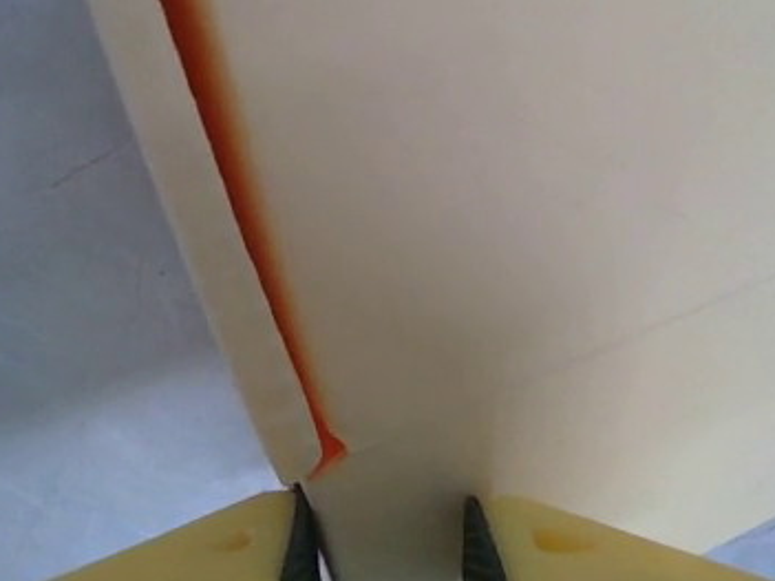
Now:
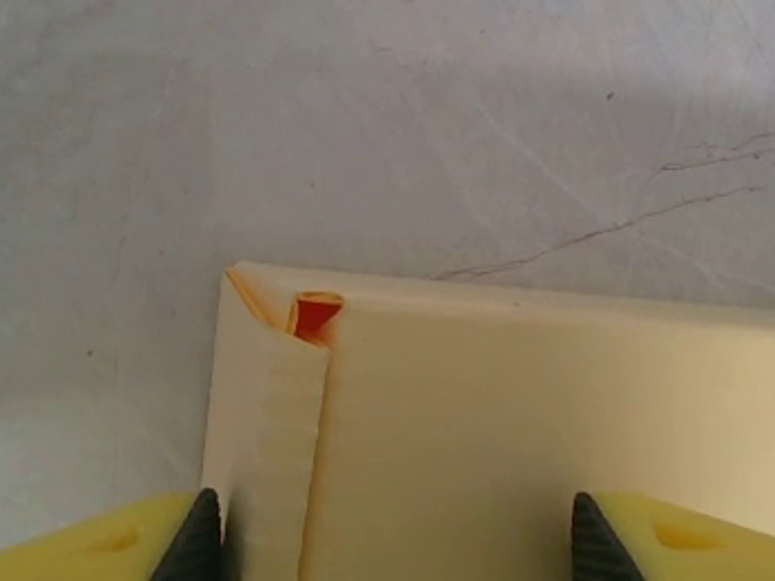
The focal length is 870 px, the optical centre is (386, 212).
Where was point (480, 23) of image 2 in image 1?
out of view
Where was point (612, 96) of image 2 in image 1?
out of view
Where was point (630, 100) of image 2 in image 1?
out of view
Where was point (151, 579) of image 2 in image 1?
on the gripper
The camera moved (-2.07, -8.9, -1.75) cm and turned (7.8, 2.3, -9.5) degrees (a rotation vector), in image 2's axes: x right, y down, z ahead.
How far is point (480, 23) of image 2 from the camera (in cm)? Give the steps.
Same point in image 1: out of view, so can't triangulate
Estimated depth ≈ 12.8 cm
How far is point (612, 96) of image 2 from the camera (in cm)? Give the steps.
Same point in image 1: out of view, so can't triangulate
Estimated depth ≈ 13.6 cm
